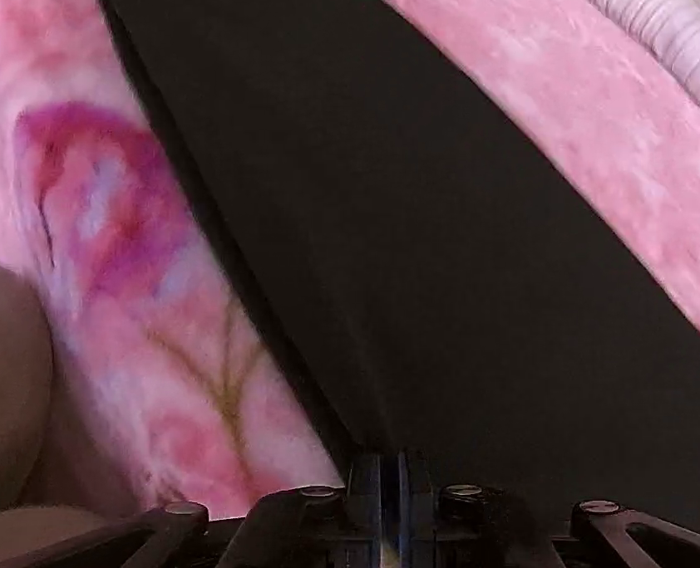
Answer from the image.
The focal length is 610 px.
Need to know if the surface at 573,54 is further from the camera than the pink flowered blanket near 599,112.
yep
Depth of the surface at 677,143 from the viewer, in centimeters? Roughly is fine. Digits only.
56
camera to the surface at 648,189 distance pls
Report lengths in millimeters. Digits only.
421
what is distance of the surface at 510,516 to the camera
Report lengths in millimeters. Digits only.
89
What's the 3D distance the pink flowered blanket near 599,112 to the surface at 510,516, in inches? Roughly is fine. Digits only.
18
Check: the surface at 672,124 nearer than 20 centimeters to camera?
nope
